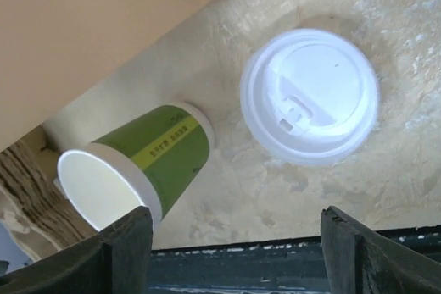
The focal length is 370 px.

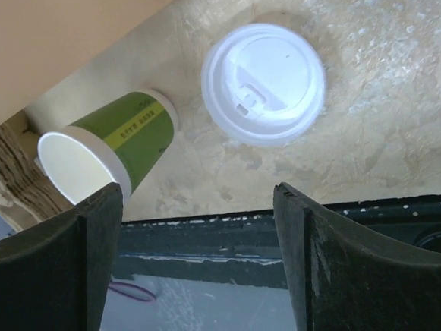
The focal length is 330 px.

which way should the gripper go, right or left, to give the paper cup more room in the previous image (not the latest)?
right
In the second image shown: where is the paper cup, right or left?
left
